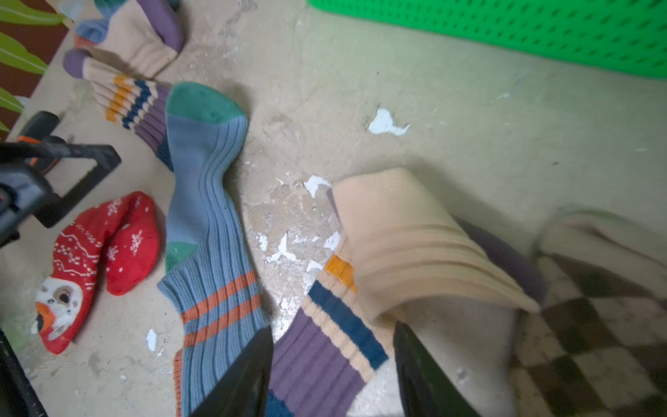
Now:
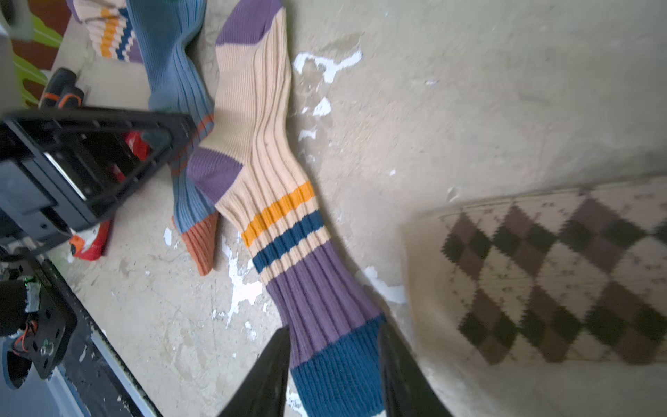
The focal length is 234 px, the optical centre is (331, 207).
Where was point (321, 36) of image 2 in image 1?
[337, 166]
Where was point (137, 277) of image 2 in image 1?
[110, 379]
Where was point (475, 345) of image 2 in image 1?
out of view
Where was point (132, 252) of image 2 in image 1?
[106, 347]
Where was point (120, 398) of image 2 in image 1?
out of view
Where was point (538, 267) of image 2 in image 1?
out of view
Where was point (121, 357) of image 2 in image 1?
out of view
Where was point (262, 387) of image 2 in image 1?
on the gripper
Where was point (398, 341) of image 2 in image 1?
on the gripper
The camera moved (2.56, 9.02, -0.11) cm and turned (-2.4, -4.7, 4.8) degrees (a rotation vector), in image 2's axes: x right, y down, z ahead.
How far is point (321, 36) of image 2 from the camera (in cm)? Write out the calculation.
In image 1: (337, 166)
Lens distortion: small, but non-square pixels can throw off triangulation
Depth ≈ 19.2 cm
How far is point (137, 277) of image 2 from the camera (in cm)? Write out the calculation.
In image 1: (110, 379)
Lens distortion: small, but non-square pixels can throw off triangulation
Depth ≈ 24.3 cm
